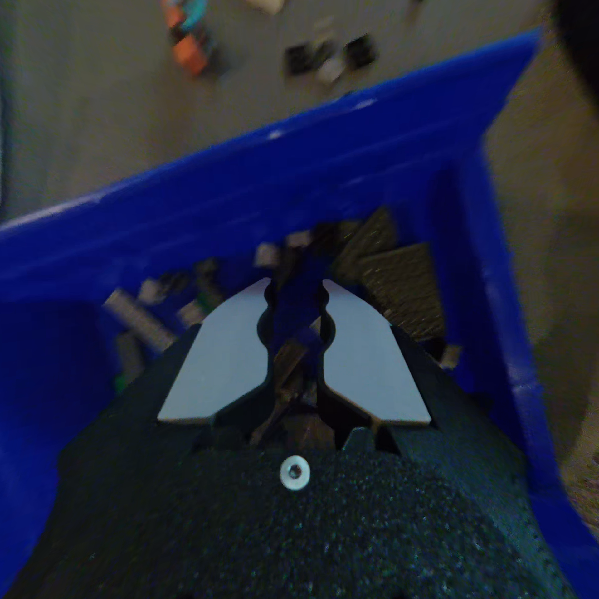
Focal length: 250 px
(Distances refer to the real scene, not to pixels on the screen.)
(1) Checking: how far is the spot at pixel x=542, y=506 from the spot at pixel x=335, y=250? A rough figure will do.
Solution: Somewhere around 0.19 metres.
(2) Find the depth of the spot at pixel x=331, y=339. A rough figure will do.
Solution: Close to 0.10 metres.
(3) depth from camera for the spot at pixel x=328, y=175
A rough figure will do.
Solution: It's roughly 0.12 metres from the lens.
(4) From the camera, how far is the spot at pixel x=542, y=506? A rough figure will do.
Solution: That's 0.14 metres.
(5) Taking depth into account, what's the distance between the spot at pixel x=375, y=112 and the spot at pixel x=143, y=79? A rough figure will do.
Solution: roughly 0.20 metres
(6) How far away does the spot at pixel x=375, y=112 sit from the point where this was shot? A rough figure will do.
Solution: It's roughly 0.09 metres from the lens.
